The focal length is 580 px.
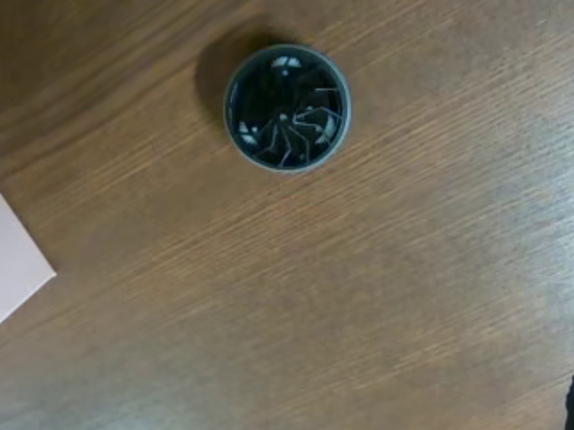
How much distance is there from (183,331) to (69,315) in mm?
62

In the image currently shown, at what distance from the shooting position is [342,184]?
0.266 meters

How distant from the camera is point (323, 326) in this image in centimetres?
29.0

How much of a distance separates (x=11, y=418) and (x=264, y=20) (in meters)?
0.265

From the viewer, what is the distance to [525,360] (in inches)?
11.28

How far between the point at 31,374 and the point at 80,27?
0.192 metres

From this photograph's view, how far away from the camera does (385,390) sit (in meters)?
0.299

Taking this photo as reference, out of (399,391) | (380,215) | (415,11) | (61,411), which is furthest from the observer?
(61,411)

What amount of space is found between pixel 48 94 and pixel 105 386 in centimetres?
16.0

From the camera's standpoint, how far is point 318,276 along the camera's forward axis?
0.925 feet

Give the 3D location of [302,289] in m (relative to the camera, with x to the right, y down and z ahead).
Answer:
(0.007, 0.036, 0.285)

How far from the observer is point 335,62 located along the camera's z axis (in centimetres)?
24.8

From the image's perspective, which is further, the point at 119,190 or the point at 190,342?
the point at 190,342

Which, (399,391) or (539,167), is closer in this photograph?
(539,167)

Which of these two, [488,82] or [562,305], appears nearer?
[488,82]

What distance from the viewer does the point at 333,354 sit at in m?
0.295

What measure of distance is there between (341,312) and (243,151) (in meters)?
0.098

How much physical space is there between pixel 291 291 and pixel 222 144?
80 mm

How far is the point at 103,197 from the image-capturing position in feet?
0.912

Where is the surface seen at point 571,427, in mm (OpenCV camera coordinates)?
(46, 35, 97)

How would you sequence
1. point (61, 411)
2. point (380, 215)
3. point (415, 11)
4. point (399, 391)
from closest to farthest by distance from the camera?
1. point (415, 11)
2. point (380, 215)
3. point (399, 391)
4. point (61, 411)

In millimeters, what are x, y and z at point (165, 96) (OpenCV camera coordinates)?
(-56, -54, 259)

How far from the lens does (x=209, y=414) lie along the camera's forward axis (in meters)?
0.314
